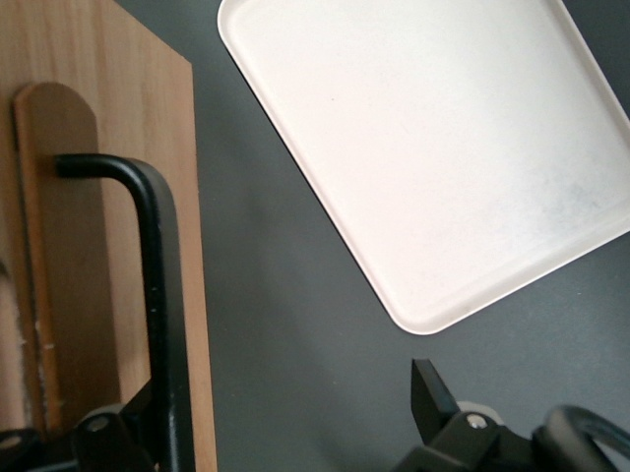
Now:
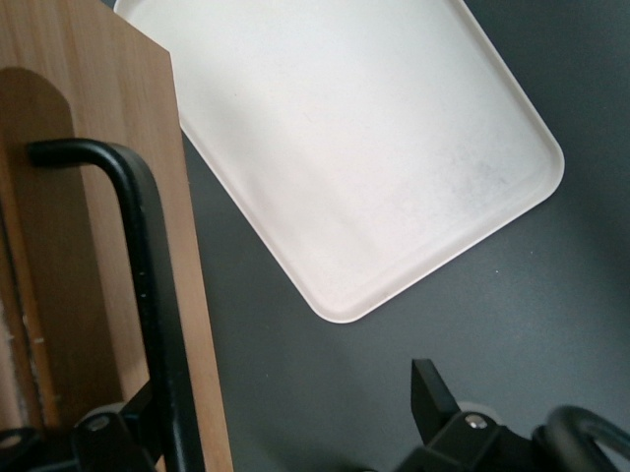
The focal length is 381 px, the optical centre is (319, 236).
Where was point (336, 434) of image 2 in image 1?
[401, 446]
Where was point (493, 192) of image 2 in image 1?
[584, 214]
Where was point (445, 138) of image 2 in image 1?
[541, 158]
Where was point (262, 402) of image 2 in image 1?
[328, 410]
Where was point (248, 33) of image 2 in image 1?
[352, 40]
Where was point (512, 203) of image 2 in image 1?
[602, 226]
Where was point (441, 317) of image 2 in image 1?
[520, 335]
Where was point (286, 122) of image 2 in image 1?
[383, 131]
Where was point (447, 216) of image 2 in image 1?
[535, 235]
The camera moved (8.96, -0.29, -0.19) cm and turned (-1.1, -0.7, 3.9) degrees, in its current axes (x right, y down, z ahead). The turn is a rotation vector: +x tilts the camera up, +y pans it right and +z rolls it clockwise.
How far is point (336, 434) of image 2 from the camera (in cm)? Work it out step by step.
In image 1: (401, 446)
Lens distortion: small
Corrected for the turn = (401, 446) rotated by (1.1, 0.7, -3.9) degrees = (419, 431)
Parallax in x = 419 − 336 = 83 px
Pixels from centre = 419 − 319 = 100 px
Depth = (focal length × move right − pixels from centre × move ahead) / parallax = (381 × 8.96 − 100 × (-0.19)) / 83 = (3413.76 − (-19)) / 83 = 3432.76 / 83 = 41.4 cm
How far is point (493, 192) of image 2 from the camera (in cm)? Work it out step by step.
In image 1: (584, 214)
Lens distortion: small
Corrected for the turn = (584, 214) rotated by (1.1, 0.7, -3.9) degrees = (589, 188)
Parallax in x = 589 − 493 = 96 px
Pixels from centre = 589 − 319 = 270 px
Depth = (focal length × move right − pixels from centre × move ahead) / parallax = (381 × 8.96 − 270 × (-0.19)) / 96 = (3413.76 − (-51.3)) / 96 = 3465.06 / 96 = 36.1 cm
